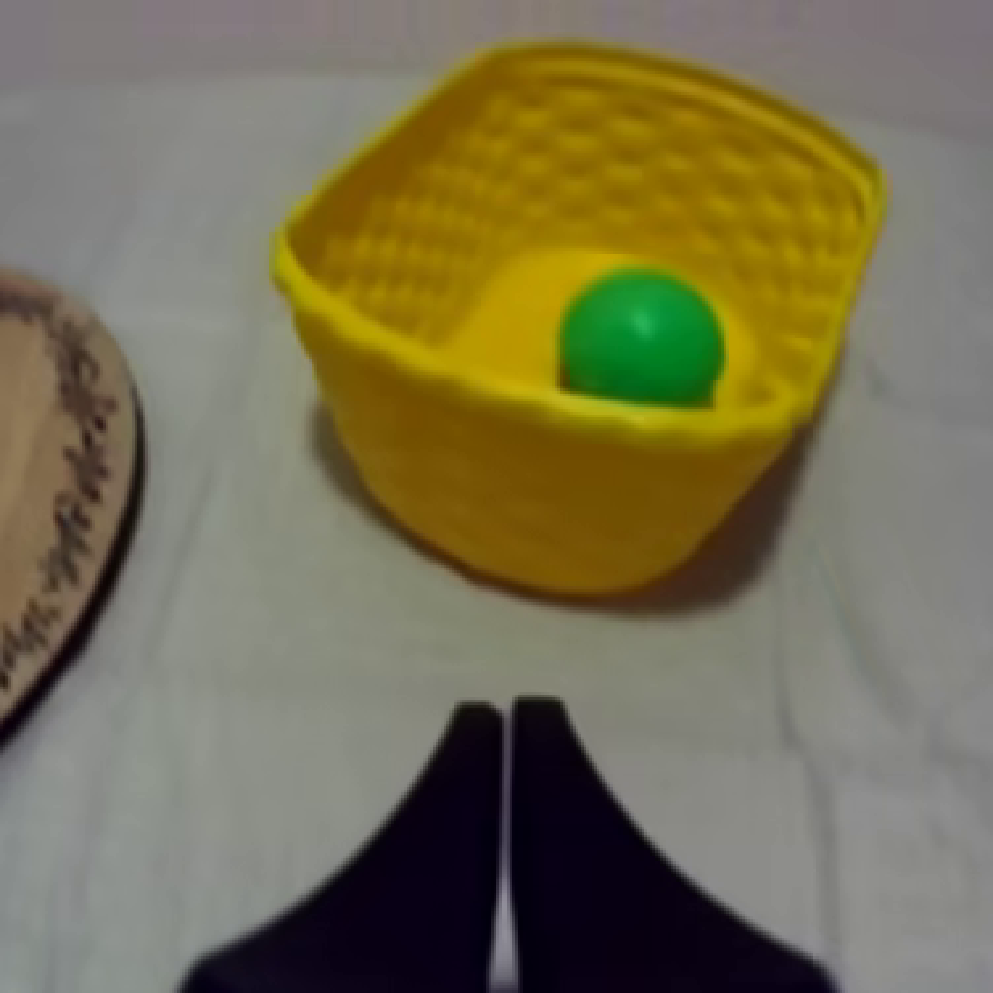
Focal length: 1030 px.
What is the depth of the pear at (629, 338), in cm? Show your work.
Real size ≈ 6.0 cm
Endpoints: (561, 338), (722, 338)
Apparent size = 722 - 561 = 161 px
Distance = focal length × real size / apparent size = 1030 × 6.0 / 161 = 38.4 cm
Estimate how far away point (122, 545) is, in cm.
36.6
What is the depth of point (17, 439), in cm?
38.3
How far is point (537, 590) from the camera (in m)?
0.369
